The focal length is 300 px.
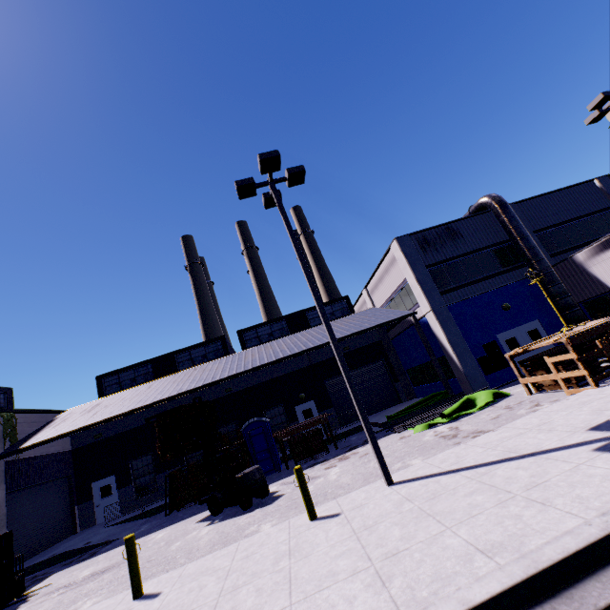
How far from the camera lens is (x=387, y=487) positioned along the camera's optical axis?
7.50 meters

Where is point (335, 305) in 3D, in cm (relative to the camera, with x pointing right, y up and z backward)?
(293, -5, -2881)

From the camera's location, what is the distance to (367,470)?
10219 mm

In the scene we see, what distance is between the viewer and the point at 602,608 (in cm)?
290

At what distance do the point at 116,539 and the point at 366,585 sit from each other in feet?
52.4

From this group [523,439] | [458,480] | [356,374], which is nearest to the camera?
[458,480]

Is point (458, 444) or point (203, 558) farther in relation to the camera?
point (458, 444)

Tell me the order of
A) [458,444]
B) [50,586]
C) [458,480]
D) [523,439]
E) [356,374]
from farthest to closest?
[356,374] > [50,586] > [458,444] > [523,439] > [458,480]

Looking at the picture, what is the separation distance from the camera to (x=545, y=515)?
4199mm

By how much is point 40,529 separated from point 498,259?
31.2m

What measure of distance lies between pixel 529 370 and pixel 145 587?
567 inches

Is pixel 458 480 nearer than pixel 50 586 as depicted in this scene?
Yes

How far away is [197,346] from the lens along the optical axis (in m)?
26.7

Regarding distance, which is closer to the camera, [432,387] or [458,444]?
[458,444]

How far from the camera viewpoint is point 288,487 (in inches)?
472

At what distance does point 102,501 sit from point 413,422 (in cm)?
2061

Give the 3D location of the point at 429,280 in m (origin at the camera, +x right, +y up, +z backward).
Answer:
(7.44, 1.45, -18.25)

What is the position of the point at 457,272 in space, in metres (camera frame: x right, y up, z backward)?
(9.50, 2.04, -18.94)

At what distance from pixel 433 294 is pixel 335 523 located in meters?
14.3

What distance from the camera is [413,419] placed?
1492cm

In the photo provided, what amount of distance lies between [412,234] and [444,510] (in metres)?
16.9

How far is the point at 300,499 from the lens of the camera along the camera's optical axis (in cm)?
973

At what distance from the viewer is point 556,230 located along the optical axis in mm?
20406
